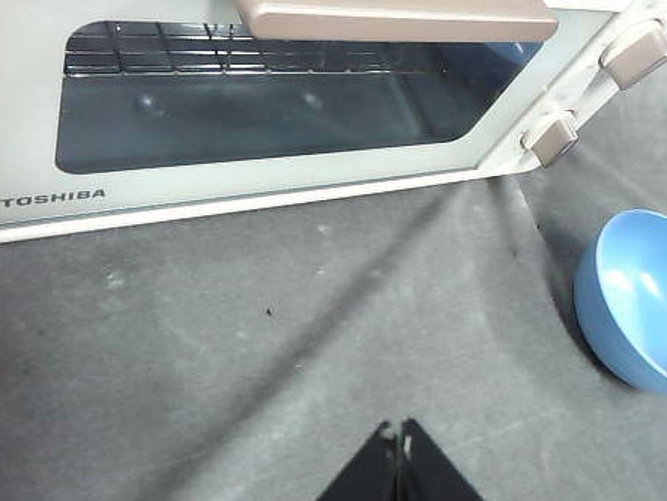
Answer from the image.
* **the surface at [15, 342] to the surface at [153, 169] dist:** 10 cm.
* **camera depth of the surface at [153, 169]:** 33 cm.
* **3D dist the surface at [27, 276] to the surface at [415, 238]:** 23 cm.
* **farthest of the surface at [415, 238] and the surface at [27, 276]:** The surface at [415, 238].
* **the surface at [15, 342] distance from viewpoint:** 33 cm.
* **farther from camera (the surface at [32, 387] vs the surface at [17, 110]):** The surface at [32, 387].
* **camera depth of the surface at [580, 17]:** 34 cm.
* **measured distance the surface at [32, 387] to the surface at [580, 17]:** 32 cm.
